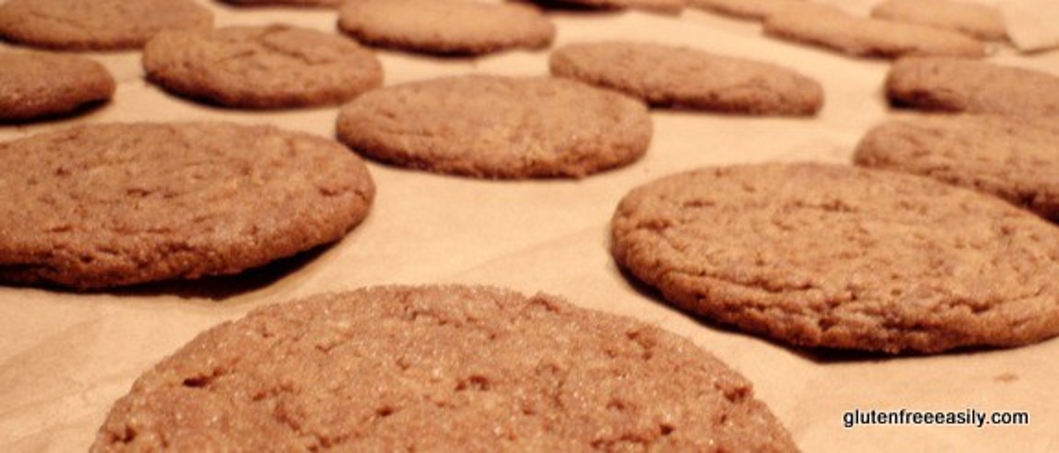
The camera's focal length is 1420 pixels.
depth of the cookie located at (496,127):
12.6 inches
the cookie located at (496,127)–pixel (660,6) distance:
5.8 inches
d_depth(pixel (660,6), pixel (805,109)):
3.5 inches
range to pixel (531,232):
11.6 inches
estimated depth of pixel (19,96):
12.7 inches
